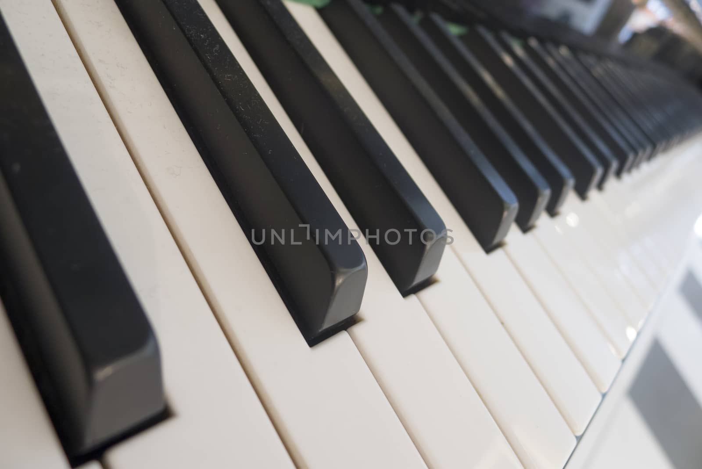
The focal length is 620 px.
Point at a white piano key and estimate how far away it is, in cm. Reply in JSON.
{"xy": [534, 335], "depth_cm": 14.3}
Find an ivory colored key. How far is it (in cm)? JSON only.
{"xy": [564, 308], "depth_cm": 15.8}
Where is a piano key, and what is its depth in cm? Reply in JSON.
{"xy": [470, 114], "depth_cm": 16.9}
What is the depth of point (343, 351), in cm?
10.9
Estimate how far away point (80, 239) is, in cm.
8.4
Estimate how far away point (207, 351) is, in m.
0.098
